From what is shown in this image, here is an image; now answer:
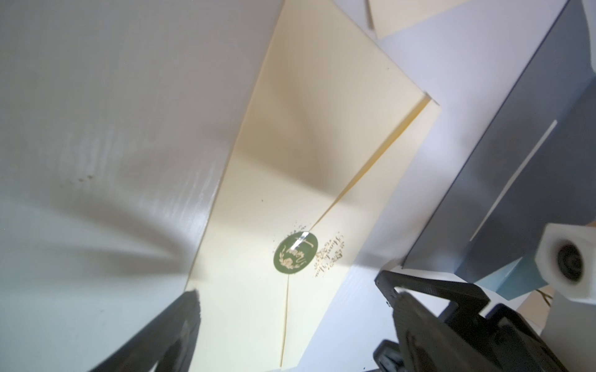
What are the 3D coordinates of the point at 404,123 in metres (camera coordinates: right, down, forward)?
(0.063, -0.034, 0.122)

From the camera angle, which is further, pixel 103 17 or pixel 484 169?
pixel 484 169

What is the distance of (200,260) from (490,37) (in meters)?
0.20

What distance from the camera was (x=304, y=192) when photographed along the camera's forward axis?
0.377 feet

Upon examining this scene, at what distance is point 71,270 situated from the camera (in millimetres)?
86

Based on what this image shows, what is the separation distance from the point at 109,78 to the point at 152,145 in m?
0.02

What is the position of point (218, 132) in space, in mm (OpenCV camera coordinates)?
(-33, -21, 86)

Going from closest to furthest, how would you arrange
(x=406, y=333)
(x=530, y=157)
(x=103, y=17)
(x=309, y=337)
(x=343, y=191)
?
(x=103, y=17) < (x=406, y=333) < (x=343, y=191) < (x=309, y=337) < (x=530, y=157)

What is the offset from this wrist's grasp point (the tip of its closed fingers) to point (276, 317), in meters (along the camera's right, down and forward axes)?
(-0.015, 0.038, 0.053)

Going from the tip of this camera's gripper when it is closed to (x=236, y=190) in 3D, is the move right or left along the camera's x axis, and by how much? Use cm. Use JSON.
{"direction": "left", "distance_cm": 2.9}

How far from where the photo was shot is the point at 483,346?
0.565 ft

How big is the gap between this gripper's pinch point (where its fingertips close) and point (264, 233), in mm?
37

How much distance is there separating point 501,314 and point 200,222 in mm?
239

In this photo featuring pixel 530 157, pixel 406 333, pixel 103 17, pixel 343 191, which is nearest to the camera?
pixel 103 17

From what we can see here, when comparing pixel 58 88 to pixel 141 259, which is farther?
pixel 141 259

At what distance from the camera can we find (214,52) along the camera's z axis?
0.07 metres

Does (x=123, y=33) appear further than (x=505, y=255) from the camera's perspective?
No

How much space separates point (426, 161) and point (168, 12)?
0.16 m

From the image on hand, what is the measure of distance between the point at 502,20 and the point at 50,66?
20.9 cm

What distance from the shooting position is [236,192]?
100 mm

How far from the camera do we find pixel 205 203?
96 mm

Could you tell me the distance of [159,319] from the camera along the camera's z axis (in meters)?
0.07

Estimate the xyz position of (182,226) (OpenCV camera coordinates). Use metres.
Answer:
(-0.053, 0.018, 0.096)

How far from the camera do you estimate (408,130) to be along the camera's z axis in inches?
4.95

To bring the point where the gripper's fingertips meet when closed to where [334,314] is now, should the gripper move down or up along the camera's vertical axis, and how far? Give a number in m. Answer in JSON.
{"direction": "down", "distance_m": 0.053}

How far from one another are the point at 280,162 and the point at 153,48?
0.198ft

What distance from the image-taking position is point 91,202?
0.08 metres
